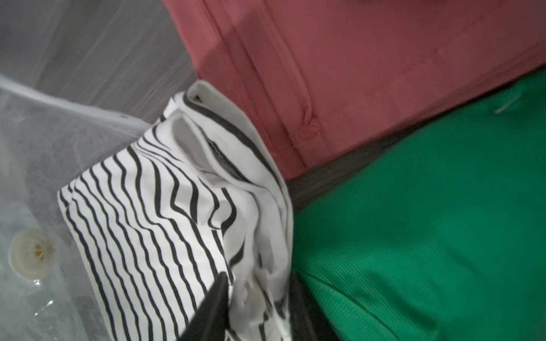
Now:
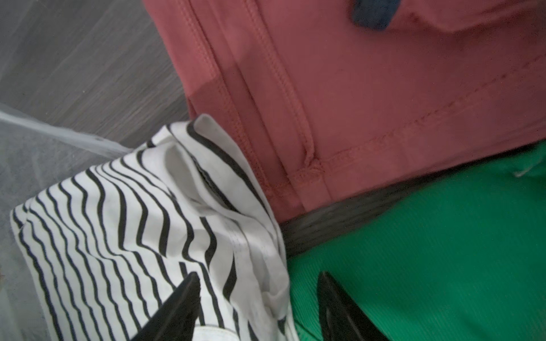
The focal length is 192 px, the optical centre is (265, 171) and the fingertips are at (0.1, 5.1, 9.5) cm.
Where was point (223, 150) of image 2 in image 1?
[225, 119]
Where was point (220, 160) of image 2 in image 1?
[223, 129]
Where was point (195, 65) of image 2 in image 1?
[202, 40]
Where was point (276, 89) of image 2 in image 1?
[275, 56]
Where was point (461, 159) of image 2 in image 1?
[447, 104]
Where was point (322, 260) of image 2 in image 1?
[324, 210]
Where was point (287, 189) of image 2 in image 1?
[290, 149]
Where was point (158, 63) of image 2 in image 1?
[170, 46]
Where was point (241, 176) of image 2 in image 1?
[247, 145]
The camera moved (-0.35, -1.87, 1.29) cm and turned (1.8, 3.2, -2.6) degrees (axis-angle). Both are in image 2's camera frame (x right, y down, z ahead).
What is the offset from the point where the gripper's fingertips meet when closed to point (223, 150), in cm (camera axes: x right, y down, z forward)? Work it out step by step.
Match in image 1: (225, 119)
Lens distortion: small, but non-square pixels can throw off triangulation
Depth ≈ 9.9 cm
Right of the camera = (x - centre x) · depth / focal length = (223 - 265) · 9.9 / 192 = -2.2 cm
Down from the camera = (y - centre y) · depth / focal length = (150 - 171) · 9.9 / 192 = -1.1 cm
From the fingertips = (right, down, depth) - fingertips = (-2.2, -1.1, 9.9) - (0.1, 5.1, 9.5) = (-2.3, -6.2, 0.4) cm
Is that point where the fingertips would close? no
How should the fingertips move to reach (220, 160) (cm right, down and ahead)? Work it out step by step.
Match in image 1: (223, 129)
Lens distortion: small, but non-square pixels can throw off triangulation
Depth ≈ 9.7 cm
Right of the camera = (x - centre x) · depth / focal length = (220 - 265) · 9.7 / 192 = -2.3 cm
Down from the camera = (y - centre y) · depth / focal length = (160 - 171) · 9.7 / 192 = -0.6 cm
From the fingertips = (right, down, depth) - fingertips = (-2.3, -0.6, 9.7) - (0.1, 5.1, 9.5) = (-2.4, -5.7, 0.2) cm
Is that point where the fingertips would close? no
